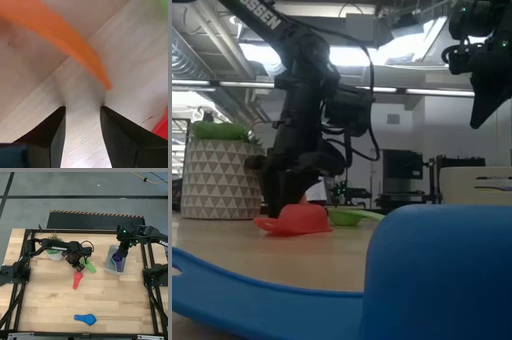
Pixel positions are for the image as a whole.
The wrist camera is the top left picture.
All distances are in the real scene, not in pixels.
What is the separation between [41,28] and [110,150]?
7.8 centimetres

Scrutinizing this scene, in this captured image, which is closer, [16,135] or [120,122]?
[120,122]

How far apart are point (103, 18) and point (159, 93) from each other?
63mm

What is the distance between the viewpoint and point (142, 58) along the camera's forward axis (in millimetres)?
95

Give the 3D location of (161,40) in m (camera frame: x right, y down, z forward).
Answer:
(0.044, -0.025, 0.091)

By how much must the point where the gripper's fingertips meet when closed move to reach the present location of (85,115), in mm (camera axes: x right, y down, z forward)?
(2, 3, 4)

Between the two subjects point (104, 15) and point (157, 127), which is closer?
point (104, 15)

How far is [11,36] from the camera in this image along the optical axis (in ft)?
0.283

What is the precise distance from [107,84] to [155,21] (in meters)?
0.044

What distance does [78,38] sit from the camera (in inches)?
3.44

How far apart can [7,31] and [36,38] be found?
1.7 centimetres

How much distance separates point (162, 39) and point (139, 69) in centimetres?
2.0

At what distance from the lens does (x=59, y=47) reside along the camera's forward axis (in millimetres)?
90

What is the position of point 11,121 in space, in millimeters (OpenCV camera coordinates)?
(-58, 30, 114)

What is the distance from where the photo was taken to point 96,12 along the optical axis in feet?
0.273

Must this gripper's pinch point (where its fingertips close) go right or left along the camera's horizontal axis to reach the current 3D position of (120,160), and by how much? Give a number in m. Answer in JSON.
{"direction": "right", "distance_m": 0.019}

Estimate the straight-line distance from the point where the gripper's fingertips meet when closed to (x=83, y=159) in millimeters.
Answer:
54

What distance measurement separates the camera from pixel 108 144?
9.2 centimetres

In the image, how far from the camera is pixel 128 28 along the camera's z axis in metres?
0.087

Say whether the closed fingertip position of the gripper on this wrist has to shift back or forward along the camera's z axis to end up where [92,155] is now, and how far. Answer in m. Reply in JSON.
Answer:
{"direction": "forward", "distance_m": 0.024}

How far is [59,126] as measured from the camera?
76 millimetres

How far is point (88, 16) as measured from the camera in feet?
0.274

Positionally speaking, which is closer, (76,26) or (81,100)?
(76,26)

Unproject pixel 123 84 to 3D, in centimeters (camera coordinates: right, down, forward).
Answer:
(2.6, 0.0, 10.3)
